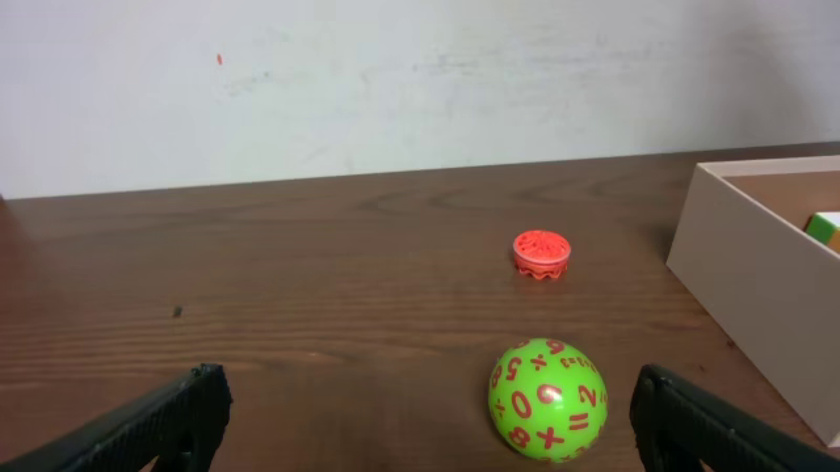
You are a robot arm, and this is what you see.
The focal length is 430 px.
### To crop the orange disc out of the photo while keeping the green ball, which edge should you trim from: bottom or top?
top

### If the photo is rotated 90 degrees clockwise, which ends up farther left: the green ball or the orange disc?
the green ball

